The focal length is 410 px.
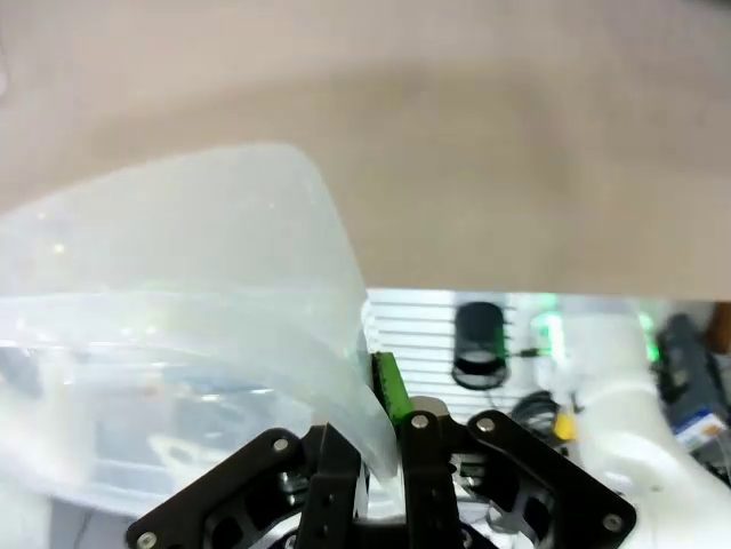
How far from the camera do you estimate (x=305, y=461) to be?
0.348 ft

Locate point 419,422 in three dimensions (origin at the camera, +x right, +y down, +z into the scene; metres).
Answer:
(0.015, 0.039, 0.110)

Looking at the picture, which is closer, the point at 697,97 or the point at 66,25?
the point at 697,97

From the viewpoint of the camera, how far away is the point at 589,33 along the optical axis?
0.229 meters

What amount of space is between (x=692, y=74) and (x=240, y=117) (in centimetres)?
37.6

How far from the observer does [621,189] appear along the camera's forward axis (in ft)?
0.969

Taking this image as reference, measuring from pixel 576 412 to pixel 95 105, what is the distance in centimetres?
62.3

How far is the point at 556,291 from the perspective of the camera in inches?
14.60

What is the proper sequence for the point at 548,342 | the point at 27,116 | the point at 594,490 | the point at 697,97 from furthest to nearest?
the point at 548,342 > the point at 27,116 > the point at 697,97 > the point at 594,490

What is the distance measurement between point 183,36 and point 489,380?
53.5 cm

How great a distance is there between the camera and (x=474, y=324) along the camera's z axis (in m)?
0.568

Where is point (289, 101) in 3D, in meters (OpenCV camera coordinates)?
(-0.061, -0.146, 0.308)

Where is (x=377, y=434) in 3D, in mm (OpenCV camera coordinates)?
(3, 42, 111)

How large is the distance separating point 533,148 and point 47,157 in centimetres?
52.7

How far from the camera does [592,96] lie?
10.13 inches

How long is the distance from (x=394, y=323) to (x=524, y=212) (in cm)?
34.4

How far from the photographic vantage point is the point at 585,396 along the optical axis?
0.418m

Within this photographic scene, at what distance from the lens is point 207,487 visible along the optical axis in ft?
0.286

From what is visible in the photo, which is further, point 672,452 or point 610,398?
point 610,398

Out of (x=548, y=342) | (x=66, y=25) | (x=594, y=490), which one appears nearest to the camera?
(x=594, y=490)

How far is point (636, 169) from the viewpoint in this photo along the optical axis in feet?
0.924

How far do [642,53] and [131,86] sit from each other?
1.423 feet
